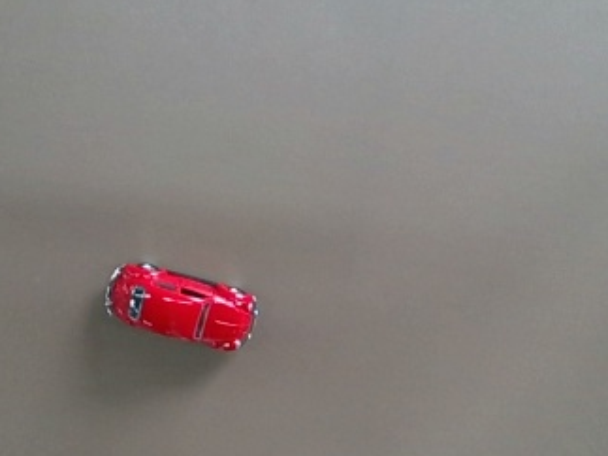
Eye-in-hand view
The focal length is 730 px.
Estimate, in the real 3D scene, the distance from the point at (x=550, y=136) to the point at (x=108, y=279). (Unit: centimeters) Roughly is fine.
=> Roughly 35 centimeters.
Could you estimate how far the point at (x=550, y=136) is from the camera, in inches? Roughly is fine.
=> Roughly 23 inches from the viewpoint.
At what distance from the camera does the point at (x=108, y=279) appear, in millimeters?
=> Close to 544 millimeters.
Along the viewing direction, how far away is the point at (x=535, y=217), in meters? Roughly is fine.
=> 0.59 meters from the camera.
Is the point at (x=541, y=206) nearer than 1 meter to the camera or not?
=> yep
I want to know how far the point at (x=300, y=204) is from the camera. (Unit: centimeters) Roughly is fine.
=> Looks like 56 centimeters.
